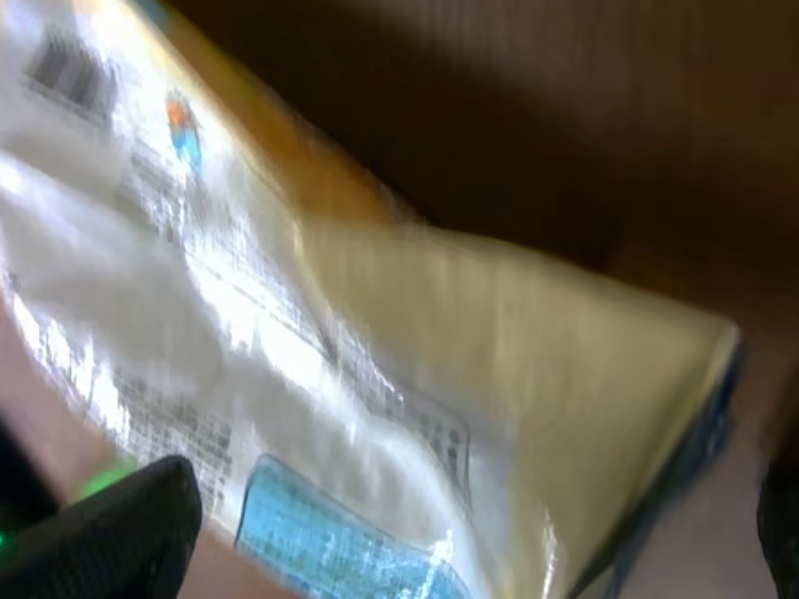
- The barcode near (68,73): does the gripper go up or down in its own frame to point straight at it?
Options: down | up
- up
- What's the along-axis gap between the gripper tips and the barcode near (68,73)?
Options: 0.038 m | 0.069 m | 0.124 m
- 0.069 m
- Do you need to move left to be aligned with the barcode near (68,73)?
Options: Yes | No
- Yes
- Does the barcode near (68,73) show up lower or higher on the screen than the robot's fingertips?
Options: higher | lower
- higher
